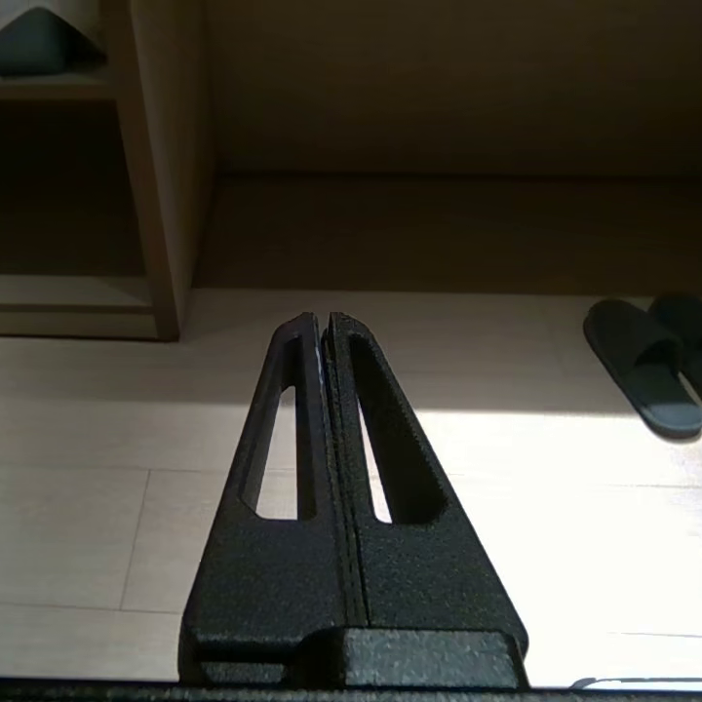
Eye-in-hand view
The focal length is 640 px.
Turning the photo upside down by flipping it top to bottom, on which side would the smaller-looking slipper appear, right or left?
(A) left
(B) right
B
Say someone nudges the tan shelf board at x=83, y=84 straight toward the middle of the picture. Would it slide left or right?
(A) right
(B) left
A
